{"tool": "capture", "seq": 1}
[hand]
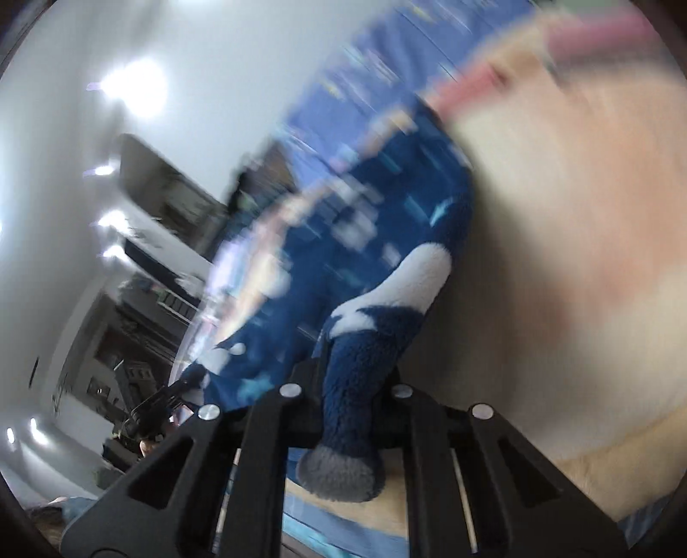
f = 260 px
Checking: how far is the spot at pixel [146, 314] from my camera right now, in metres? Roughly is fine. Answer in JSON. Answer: {"result_m": 3.3}
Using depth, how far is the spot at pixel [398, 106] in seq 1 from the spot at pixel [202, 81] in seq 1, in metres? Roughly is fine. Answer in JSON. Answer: {"result_m": 1.3}
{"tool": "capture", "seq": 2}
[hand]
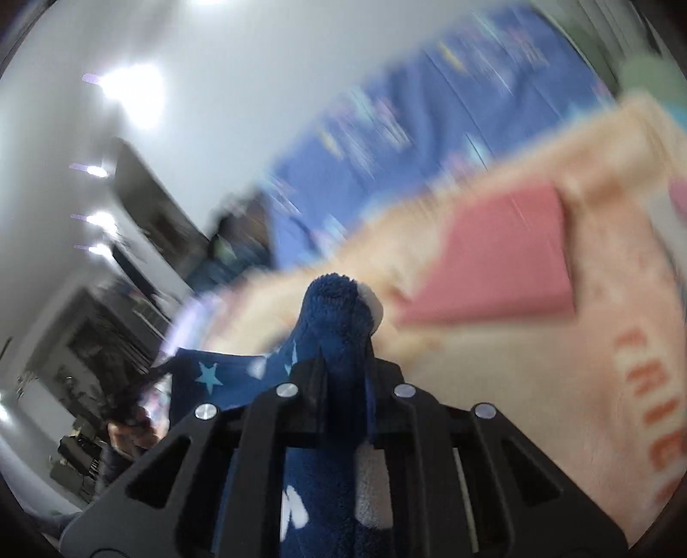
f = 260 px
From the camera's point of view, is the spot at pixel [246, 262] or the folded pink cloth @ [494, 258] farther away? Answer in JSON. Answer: {"result": "spot at pixel [246, 262]"}
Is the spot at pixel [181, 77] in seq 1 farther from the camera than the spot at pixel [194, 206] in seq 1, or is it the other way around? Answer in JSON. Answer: {"result": "spot at pixel [194, 206] in seq 1"}
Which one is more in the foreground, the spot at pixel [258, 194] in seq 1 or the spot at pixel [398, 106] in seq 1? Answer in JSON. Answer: {"result": "spot at pixel [398, 106] in seq 1"}
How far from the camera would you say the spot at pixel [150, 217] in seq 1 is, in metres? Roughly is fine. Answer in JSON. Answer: {"result_m": 2.4}
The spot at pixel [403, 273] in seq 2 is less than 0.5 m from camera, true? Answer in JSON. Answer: {"result": true}
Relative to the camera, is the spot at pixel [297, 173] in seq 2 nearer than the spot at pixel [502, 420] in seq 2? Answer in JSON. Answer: {"result": false}
